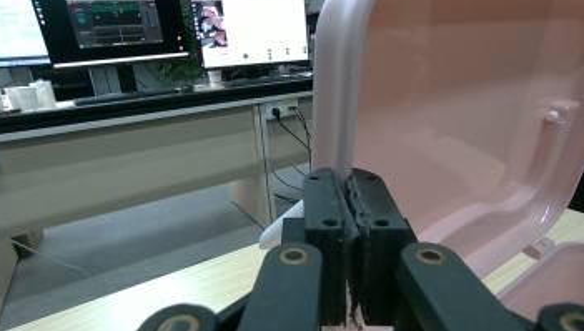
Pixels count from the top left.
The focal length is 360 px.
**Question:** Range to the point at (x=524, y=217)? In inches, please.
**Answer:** about 10.1 in

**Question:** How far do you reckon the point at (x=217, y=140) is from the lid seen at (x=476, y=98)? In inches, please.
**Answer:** about 57.1 in

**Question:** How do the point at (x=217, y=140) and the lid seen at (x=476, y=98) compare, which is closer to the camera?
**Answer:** the lid seen at (x=476, y=98)

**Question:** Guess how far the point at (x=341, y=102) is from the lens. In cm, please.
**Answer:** about 10.4 cm

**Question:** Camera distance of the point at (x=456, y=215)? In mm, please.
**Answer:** about 234 mm

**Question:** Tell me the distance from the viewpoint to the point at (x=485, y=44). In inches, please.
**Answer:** about 7.9 in

